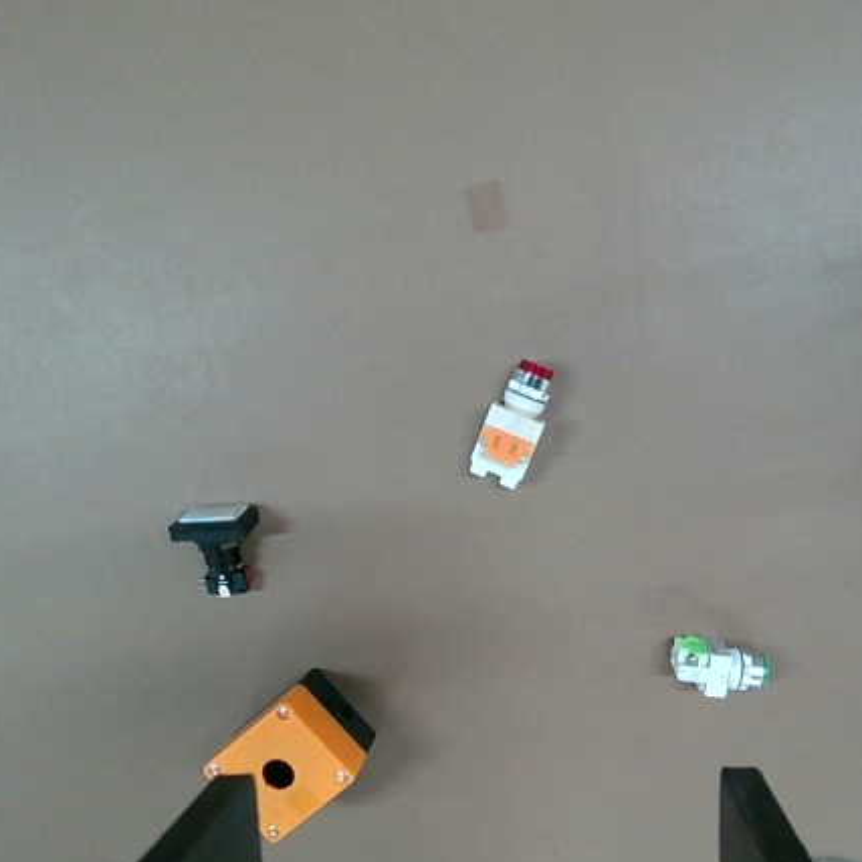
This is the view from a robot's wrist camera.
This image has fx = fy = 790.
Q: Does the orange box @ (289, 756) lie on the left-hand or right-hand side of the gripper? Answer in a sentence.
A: From the hand's current position, the orange box @ (289, 756) is to the left.
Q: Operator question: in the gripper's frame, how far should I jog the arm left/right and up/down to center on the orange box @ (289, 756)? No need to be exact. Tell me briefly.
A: Move 16 centimeters left and 14 centimeters down.
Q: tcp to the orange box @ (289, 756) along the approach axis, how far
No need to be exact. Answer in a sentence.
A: The axial distance from the jaws to the orange box @ (289, 756) is 33 centimeters.
